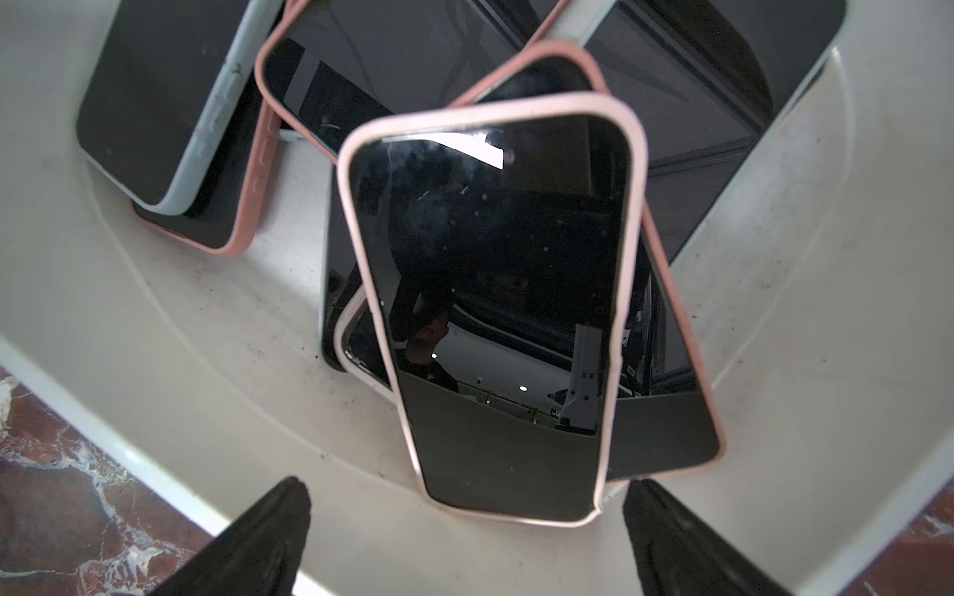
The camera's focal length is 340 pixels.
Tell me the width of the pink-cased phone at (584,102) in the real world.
Approx. 3.0 in
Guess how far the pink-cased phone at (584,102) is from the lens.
Approx. 2.8 in
